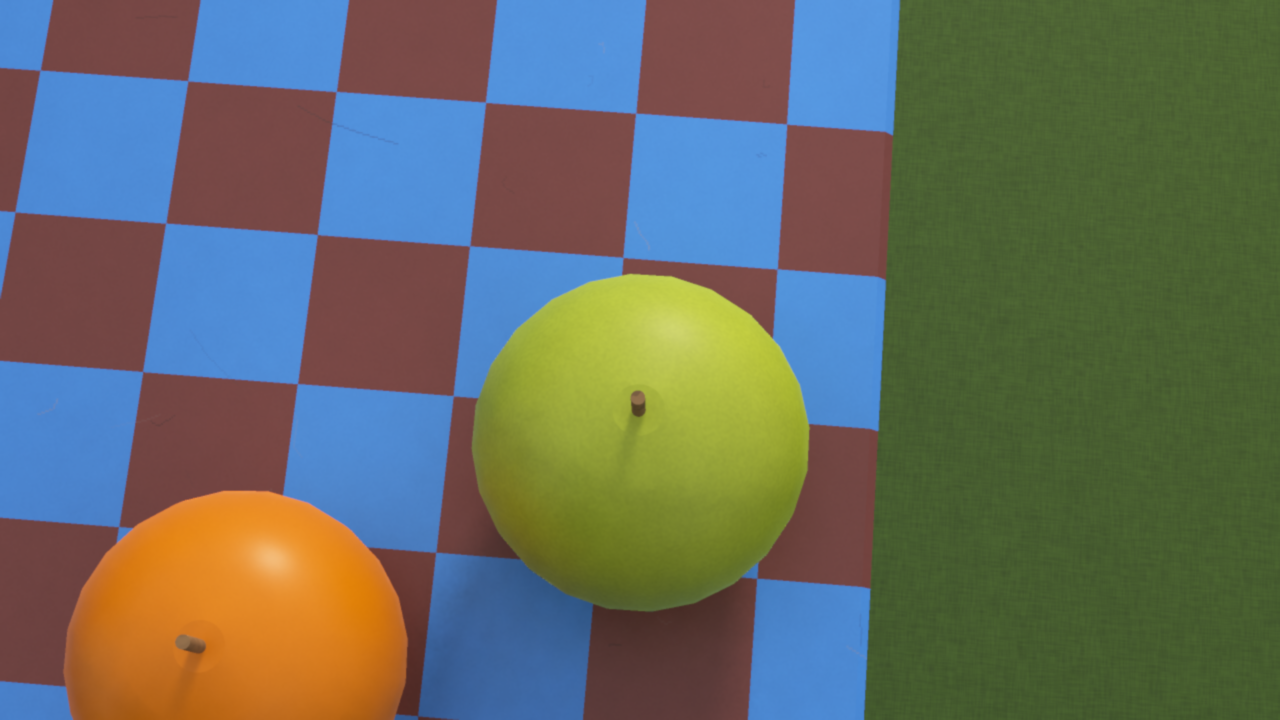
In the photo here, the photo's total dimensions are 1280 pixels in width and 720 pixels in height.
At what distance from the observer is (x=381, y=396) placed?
360 mm

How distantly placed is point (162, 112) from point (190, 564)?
12.3 centimetres

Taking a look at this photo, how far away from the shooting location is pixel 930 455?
1239mm

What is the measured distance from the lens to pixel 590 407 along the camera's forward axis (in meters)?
0.30

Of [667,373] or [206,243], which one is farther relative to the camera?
[206,243]

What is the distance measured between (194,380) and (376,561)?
7.0 cm

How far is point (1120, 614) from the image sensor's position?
3.971 ft

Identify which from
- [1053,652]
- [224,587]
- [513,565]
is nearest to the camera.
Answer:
[224,587]

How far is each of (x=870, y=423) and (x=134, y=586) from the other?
0.15m

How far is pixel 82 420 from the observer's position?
35.9 centimetres

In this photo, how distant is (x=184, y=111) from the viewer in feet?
1.23

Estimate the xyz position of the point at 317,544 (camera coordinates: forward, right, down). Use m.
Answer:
(0.306, -0.058, 0.033)

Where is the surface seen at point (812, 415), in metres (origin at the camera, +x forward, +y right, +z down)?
(0.357, 0.036, 0.012)

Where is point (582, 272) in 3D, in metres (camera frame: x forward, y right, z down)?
(0.365, -0.012, -0.019)

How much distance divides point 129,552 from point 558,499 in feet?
0.26

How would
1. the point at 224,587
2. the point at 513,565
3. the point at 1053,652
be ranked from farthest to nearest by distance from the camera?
the point at 1053,652
the point at 513,565
the point at 224,587

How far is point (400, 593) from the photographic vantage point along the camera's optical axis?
1.147 feet

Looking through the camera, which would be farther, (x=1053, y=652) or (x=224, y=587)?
(x=1053, y=652)

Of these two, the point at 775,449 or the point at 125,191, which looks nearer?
the point at 775,449

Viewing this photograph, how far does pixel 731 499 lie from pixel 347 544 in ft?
0.24

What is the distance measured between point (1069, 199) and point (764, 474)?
1036 mm

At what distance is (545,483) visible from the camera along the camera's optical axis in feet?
0.98

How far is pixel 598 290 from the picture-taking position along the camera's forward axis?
1.030 ft
